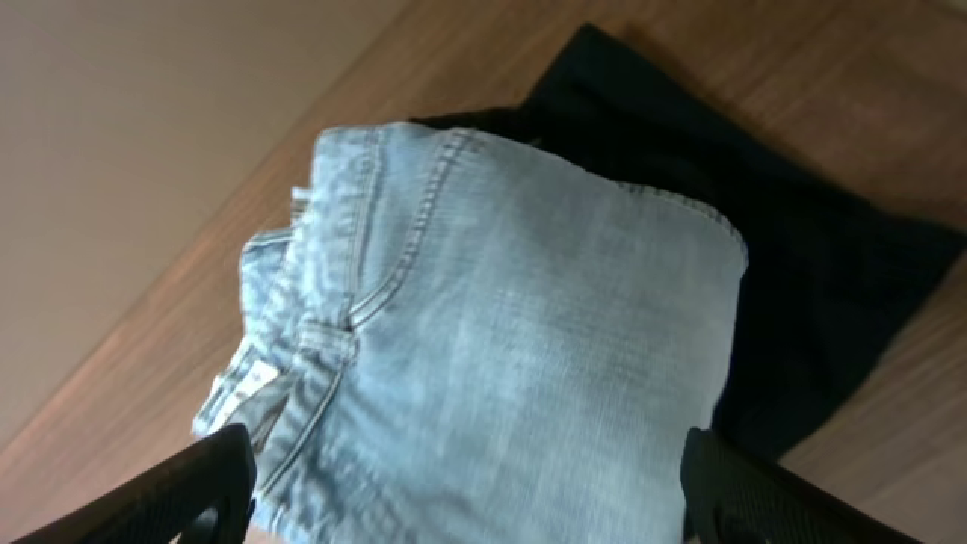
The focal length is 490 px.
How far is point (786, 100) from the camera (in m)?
0.26
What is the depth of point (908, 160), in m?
0.23
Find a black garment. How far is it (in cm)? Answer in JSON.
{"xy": [851, 263], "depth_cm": 22.4}
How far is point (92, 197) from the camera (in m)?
0.37
